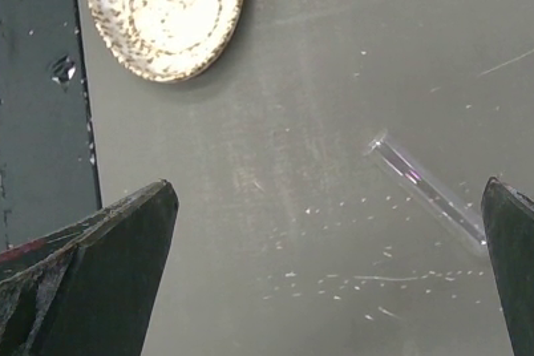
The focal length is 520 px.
To push the test tube aside, should the gripper travel along the right or left part of the frame? -> Right.
To keep the test tube in view, which half of the photo should you cover, the right or left? -> Left.
